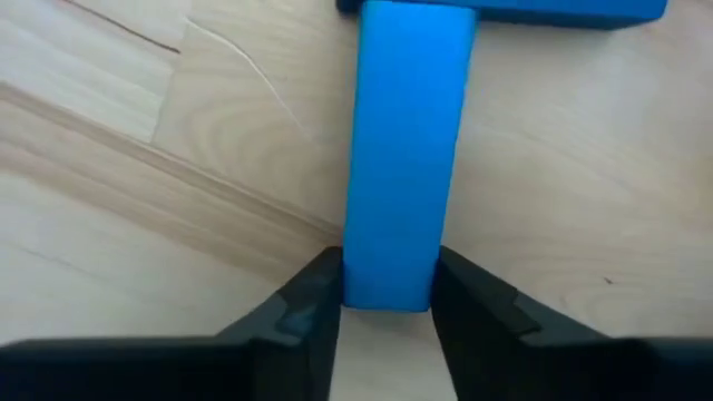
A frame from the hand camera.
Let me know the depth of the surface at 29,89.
Approx. 94 mm
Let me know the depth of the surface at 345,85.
Approx. 93 mm
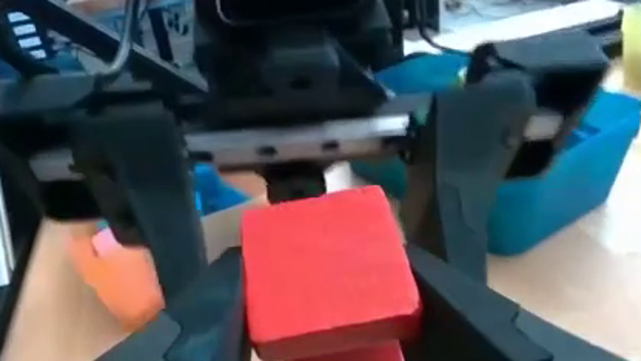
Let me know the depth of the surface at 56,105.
Approx. 136 mm
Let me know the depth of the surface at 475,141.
Approx. 142 mm
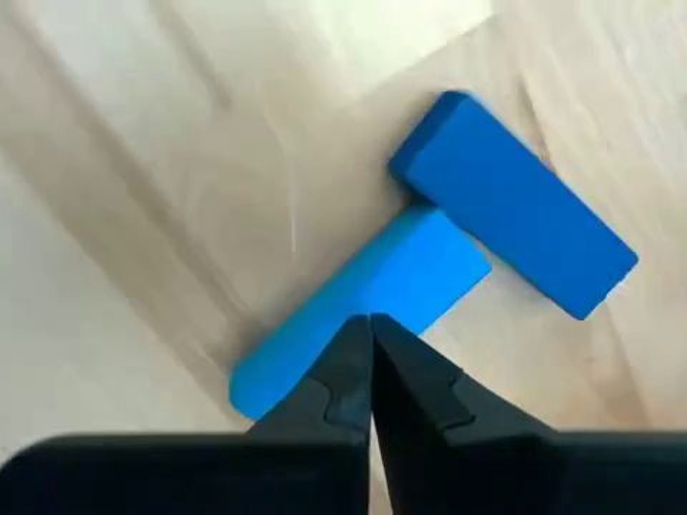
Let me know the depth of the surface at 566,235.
Approx. 131 mm
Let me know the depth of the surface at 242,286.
Approx. 131 mm
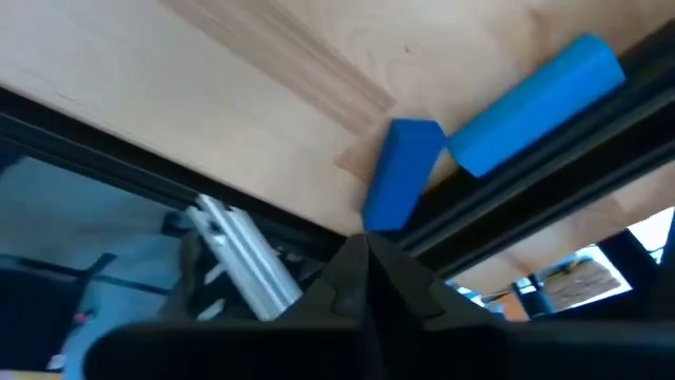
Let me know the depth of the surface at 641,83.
Approx. 148 mm
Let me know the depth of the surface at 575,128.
Approx. 166 mm
